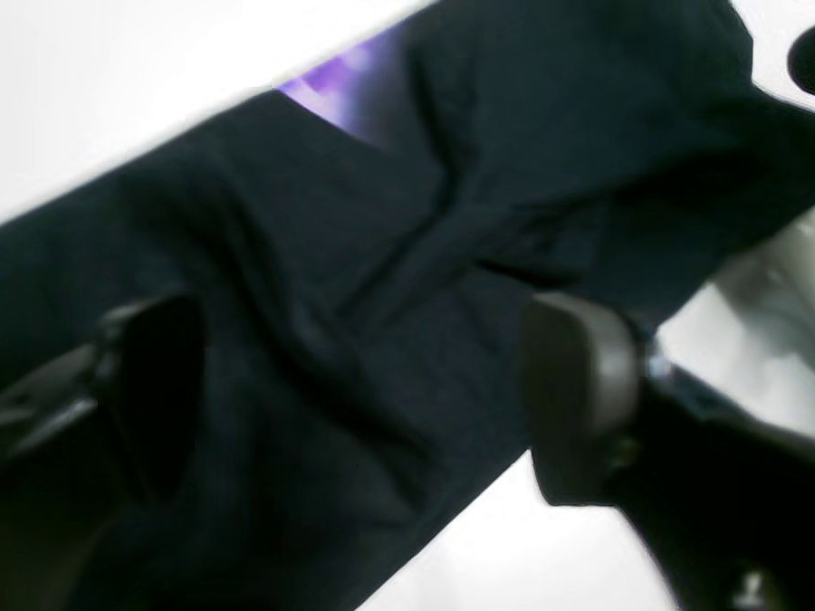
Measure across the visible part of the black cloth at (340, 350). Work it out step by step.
Real span ≈ 17.5 cm
Edges: (227, 111), (429, 537)
Span in the image = √((429 - 227)² + (537 - 111)²) = 471 px
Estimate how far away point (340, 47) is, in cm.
20.1
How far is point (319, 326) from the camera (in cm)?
17.8
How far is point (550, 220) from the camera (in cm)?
20.3
